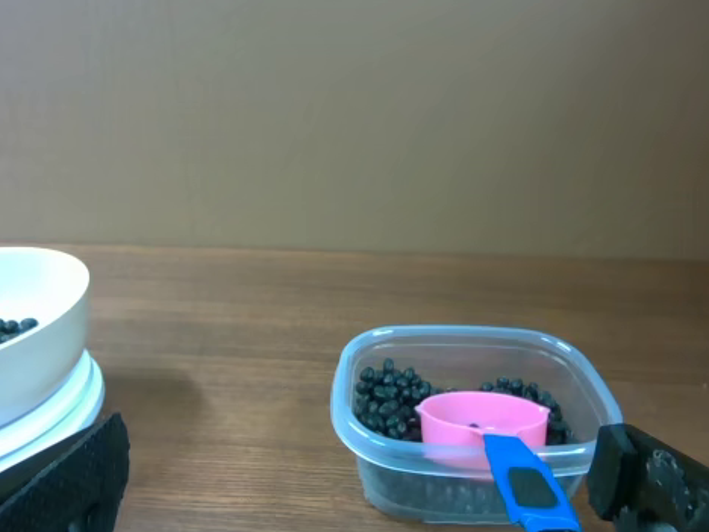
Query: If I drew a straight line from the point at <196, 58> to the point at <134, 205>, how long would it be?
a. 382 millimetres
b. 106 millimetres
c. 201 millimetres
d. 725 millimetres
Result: c
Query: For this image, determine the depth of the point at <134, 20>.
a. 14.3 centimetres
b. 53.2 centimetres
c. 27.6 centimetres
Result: b
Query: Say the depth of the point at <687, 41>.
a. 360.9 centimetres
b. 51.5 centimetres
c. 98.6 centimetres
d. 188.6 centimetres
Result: b
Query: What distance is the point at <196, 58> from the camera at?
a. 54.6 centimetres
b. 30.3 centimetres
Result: a
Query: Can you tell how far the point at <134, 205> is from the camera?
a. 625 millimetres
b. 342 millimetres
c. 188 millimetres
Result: a
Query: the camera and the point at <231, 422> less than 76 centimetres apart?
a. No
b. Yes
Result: b
